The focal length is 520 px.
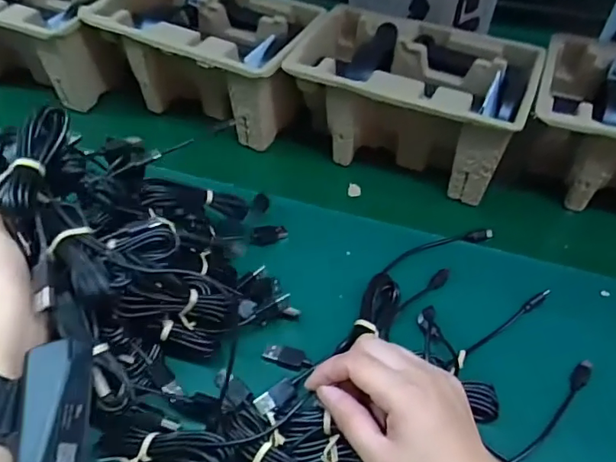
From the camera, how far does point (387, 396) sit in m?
0.296

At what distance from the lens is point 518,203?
51.8 cm

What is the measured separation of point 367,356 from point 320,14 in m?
0.388

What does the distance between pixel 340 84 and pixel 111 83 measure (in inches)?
12.30

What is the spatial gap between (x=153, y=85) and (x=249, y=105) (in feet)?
0.422

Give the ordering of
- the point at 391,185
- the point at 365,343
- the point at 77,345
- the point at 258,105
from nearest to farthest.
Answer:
the point at 77,345 < the point at 365,343 < the point at 258,105 < the point at 391,185

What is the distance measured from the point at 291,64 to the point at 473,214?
238 millimetres

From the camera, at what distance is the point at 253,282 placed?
426 mm

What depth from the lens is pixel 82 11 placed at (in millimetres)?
541

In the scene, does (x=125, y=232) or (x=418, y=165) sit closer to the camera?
(x=125, y=232)

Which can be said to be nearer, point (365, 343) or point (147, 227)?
point (365, 343)

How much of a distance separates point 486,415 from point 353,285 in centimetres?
14.9

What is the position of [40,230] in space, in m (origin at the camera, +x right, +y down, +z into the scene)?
(-0.171, -0.001, 0.335)

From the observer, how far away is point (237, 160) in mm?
624

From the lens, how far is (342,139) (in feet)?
1.716

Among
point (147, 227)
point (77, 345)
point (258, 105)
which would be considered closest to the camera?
point (77, 345)

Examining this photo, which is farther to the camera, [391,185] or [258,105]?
[391,185]

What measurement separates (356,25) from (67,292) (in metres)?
0.408

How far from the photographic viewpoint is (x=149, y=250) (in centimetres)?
35.9

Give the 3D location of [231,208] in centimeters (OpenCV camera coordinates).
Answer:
(-6.6, -2.0, 45.2)

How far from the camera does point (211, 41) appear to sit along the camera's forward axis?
1.690ft

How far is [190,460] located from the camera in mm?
337

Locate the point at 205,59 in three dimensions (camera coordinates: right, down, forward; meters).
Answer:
(-0.098, -0.165, 0.500)
